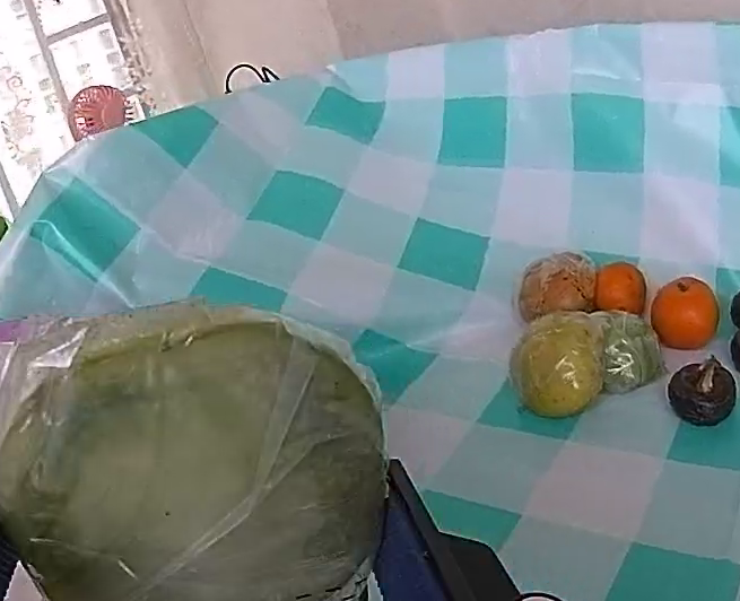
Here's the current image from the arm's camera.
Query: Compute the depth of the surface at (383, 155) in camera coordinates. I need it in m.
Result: Maybe 0.558 m.
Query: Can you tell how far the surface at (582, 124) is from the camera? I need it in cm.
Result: Estimated at 48.6 cm.
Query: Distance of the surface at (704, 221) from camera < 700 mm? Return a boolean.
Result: True
